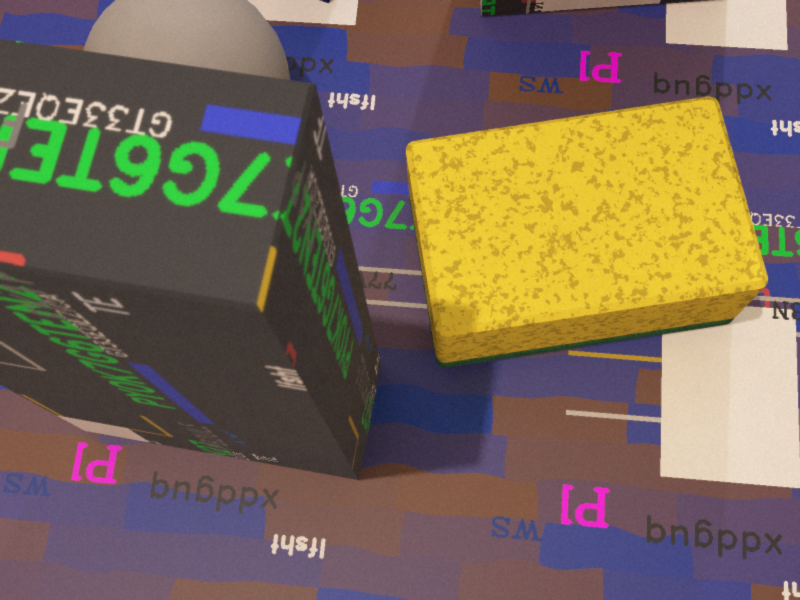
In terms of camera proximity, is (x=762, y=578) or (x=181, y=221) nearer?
(x=181, y=221)

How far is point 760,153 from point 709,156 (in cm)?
5.4

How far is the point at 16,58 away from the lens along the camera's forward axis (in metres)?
0.160

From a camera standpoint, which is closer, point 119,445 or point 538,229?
point 538,229

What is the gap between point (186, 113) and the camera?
0.510 feet

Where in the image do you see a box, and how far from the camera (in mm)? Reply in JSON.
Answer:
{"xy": [180, 259], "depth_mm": 148}

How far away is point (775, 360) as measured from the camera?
32.2cm

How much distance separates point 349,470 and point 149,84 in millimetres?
165

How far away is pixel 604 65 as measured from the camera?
1.175 feet

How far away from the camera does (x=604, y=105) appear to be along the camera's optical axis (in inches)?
13.91

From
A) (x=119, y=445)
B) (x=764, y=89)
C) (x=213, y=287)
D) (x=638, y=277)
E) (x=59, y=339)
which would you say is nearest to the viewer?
(x=213, y=287)

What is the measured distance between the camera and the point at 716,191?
29.8 cm

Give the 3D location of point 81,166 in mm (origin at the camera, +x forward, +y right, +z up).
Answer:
(153, -49, 21)

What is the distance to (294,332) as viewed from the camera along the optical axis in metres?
0.172

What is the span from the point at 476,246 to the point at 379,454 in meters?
0.075

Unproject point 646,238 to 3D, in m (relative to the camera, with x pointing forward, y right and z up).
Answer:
(0.295, 0.073, 0.018)

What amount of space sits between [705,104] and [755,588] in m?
0.148

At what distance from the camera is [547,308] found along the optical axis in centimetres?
28.9
